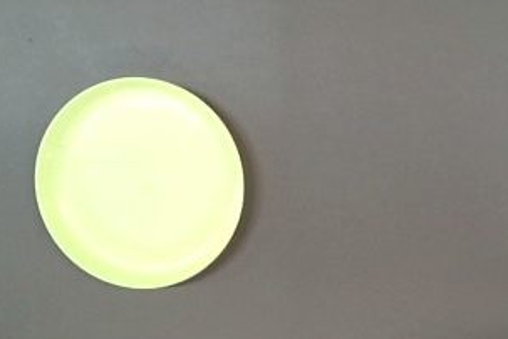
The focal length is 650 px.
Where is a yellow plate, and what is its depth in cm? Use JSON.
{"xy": [141, 182], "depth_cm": 57.6}
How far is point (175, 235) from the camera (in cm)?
57.9
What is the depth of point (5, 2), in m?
0.57
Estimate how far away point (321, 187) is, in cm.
57.5
